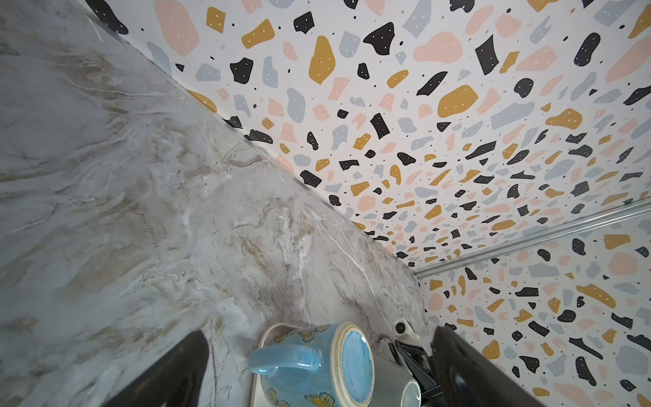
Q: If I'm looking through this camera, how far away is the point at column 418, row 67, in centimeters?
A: Looks like 37.1 cm.
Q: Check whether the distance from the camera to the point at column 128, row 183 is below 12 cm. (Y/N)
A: N
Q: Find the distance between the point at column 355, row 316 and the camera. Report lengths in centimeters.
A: Maybe 49.1 cm.
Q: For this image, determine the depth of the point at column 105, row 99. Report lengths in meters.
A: The point at column 105, row 99 sits about 0.268 m away.
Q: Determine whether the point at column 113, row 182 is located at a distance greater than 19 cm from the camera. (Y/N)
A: Y
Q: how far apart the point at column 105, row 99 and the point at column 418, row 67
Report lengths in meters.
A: Somewhere around 0.433 m.
